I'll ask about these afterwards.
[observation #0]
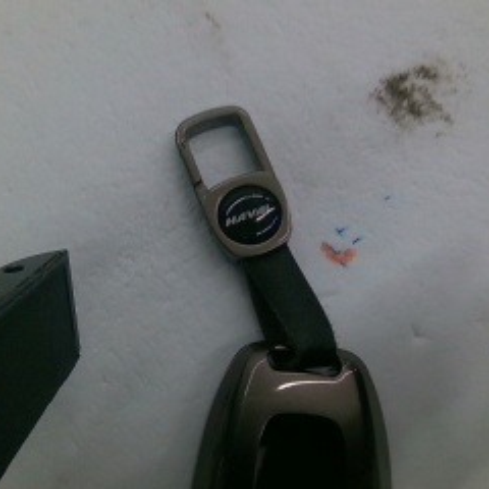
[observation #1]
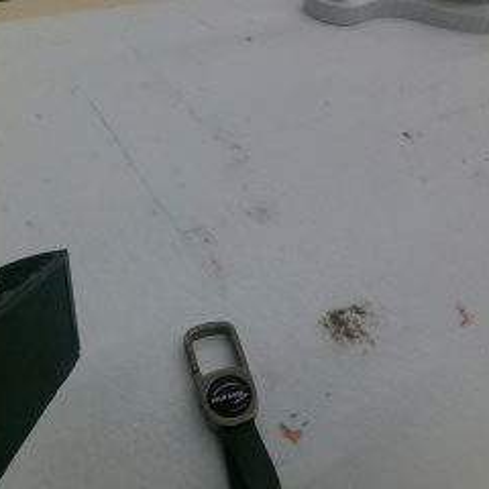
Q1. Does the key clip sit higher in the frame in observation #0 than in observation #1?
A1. yes

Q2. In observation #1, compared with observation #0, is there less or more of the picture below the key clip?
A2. less

